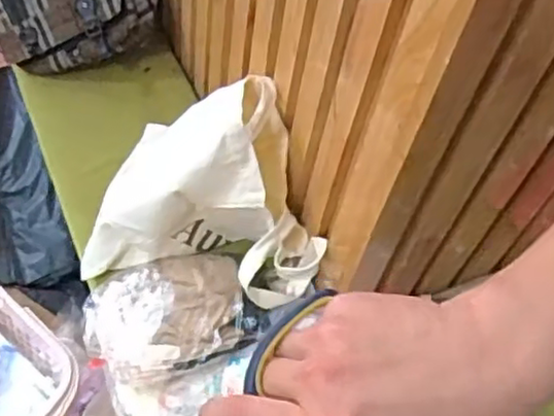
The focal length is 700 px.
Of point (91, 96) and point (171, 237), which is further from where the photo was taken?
point (91, 96)

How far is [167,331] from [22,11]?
1.965 feet

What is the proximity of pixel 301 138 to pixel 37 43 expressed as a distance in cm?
51.6

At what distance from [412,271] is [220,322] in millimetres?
264

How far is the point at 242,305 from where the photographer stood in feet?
2.96

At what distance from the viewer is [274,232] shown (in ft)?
2.88

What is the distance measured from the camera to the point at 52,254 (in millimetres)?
1308

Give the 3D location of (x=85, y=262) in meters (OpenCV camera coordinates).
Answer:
(-0.266, 0.075, 0.948)

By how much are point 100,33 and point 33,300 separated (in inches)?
21.60

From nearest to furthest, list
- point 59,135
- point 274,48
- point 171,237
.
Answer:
point 274,48 < point 171,237 < point 59,135

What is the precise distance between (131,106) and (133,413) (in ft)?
1.73

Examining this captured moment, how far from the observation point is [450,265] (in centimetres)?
102.6

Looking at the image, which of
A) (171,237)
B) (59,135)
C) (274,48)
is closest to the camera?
(274,48)

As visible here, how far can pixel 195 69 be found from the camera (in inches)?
44.86

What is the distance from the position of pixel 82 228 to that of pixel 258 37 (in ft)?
1.46

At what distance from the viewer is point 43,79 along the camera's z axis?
1124mm

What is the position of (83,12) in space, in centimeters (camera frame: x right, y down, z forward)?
(-31.3, -31.6, 108.6)

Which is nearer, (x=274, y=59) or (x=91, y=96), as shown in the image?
(x=274, y=59)

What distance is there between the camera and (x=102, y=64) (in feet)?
3.75

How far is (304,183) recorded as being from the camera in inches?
35.21

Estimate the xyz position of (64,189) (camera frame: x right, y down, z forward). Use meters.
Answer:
(-0.345, -0.029, 1.096)

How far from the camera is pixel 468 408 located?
0.33 metres
